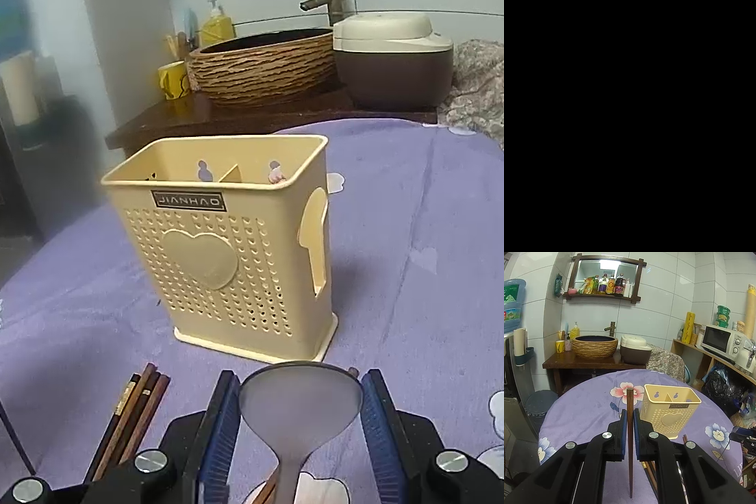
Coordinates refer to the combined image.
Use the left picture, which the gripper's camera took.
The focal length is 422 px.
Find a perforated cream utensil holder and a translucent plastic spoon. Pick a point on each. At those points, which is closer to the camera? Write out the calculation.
Perforated cream utensil holder: pixel (231, 238), depth ≈ 24.5 cm
Translucent plastic spoon: pixel (300, 402), depth ≈ 12.0 cm
Comparison: 12.0 < 24.5
Closer: translucent plastic spoon
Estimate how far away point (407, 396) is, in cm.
27.9
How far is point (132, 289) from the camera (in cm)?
41.2
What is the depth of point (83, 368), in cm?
33.4
